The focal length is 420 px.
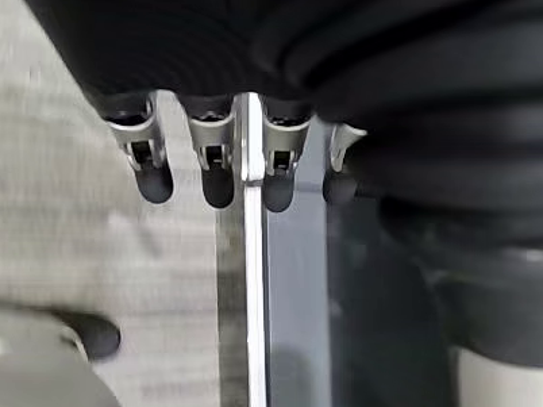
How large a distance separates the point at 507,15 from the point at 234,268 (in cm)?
64.6

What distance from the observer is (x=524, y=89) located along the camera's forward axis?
1.79 inches

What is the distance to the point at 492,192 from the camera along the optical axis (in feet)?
0.163

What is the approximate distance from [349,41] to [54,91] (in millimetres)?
660

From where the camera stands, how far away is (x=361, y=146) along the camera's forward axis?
0.066 metres

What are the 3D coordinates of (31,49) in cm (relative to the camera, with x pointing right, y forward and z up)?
(-32.8, 62.5, 20.6)

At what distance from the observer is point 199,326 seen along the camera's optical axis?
639mm

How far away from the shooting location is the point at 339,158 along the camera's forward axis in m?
0.138

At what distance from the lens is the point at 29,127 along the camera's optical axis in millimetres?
604

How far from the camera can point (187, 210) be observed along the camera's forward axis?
661 mm

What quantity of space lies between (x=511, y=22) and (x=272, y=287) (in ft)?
1.628

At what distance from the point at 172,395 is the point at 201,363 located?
0.064 m

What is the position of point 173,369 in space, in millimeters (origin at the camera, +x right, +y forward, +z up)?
(-149, 615, -252)

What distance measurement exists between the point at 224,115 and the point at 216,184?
4.4cm

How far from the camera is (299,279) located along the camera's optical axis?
53.3cm

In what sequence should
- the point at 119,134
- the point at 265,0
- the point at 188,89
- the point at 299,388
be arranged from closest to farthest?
the point at 265,0 → the point at 188,89 → the point at 119,134 → the point at 299,388

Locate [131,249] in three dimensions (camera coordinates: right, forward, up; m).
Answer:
(-0.205, 0.621, -0.068)

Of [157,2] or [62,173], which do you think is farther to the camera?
[62,173]

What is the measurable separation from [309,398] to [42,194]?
454 millimetres

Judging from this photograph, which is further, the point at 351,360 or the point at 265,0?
the point at 351,360

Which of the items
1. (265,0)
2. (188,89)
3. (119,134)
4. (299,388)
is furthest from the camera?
(299,388)

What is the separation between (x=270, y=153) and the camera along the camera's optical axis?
0.177 meters

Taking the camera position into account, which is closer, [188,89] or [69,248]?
[188,89]
